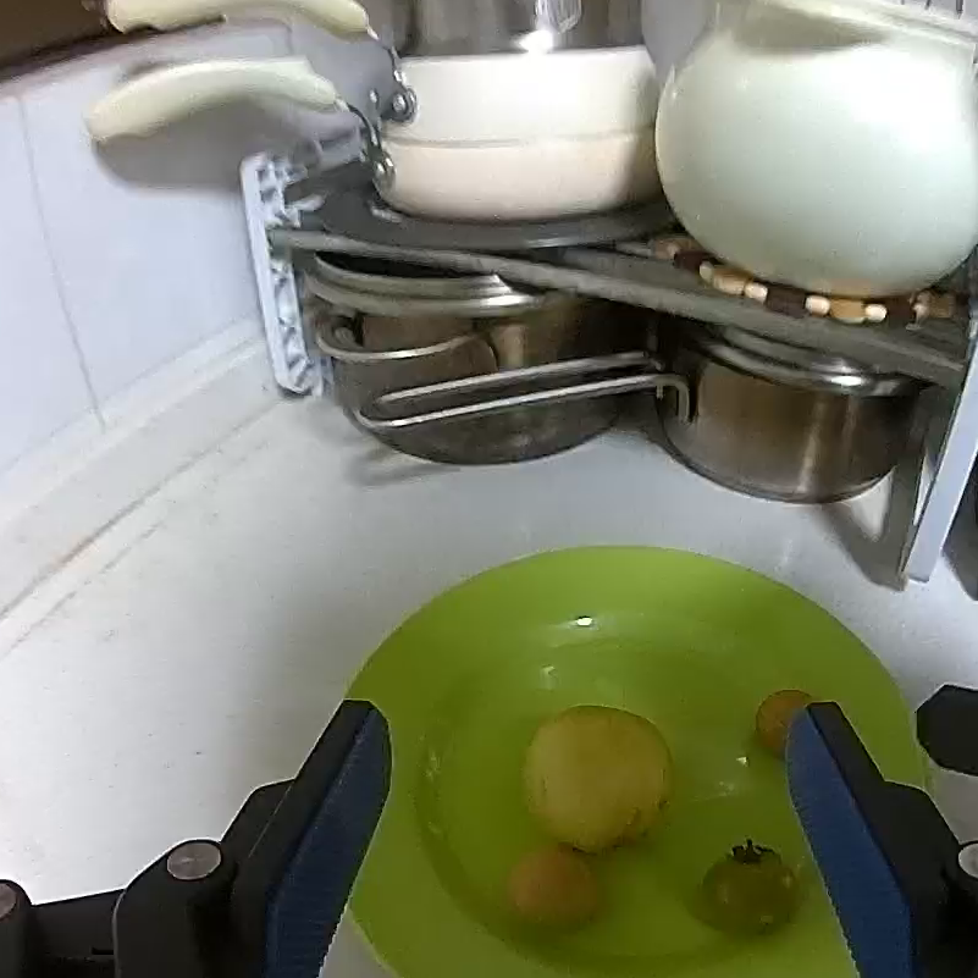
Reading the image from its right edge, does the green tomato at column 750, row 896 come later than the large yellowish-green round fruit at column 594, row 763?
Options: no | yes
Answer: no
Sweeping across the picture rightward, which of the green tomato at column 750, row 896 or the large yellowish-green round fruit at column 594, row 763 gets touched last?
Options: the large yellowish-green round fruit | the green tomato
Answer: the green tomato
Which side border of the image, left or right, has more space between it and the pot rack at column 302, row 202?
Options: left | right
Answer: right
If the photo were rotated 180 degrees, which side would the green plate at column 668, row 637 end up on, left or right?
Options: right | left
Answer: left
